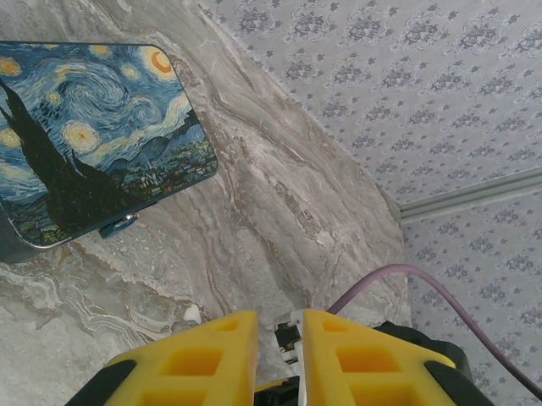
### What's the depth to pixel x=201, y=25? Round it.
From where the picture was taken, pixel x=201, y=25 is about 48 centimetres away.

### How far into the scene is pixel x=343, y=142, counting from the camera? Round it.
Judging by eye, pixel x=343, y=142 is 74 centimetres from the camera.

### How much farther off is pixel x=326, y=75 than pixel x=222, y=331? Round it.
The depth of pixel x=326, y=75 exceeds that of pixel x=222, y=331 by 52 centimetres.

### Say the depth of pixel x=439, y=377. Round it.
The range from the camera to pixel x=439, y=377 is 6 centimetres.

